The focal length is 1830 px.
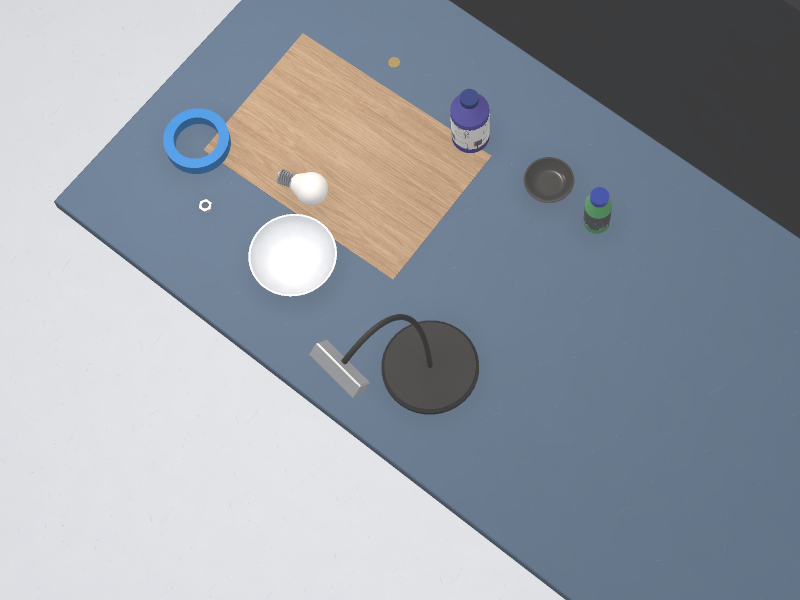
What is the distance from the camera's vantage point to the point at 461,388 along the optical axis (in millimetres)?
2869

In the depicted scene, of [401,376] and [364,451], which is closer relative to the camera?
[401,376]

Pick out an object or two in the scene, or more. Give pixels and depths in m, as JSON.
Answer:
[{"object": "bottle", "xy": [597, 211], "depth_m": 2.896}]

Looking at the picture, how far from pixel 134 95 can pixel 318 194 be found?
1.088 m

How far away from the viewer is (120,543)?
3581 millimetres

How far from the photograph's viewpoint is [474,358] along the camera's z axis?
9.468 feet

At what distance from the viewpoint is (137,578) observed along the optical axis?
3.555 metres

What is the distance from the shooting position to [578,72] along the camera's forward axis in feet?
11.316

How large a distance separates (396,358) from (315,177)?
1.082ft

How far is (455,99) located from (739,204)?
493 mm

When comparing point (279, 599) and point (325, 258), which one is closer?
point (325, 258)

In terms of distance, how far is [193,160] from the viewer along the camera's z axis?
3.026m

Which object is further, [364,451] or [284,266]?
[364,451]

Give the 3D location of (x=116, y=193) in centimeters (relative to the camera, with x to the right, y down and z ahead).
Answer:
(-47.1, -17.7, 303.9)

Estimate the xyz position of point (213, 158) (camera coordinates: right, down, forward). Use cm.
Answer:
(-30.8, -23.4, 302.5)

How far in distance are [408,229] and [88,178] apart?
54.4 cm

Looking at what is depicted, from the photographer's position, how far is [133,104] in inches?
154.43

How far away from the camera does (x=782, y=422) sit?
2842 mm
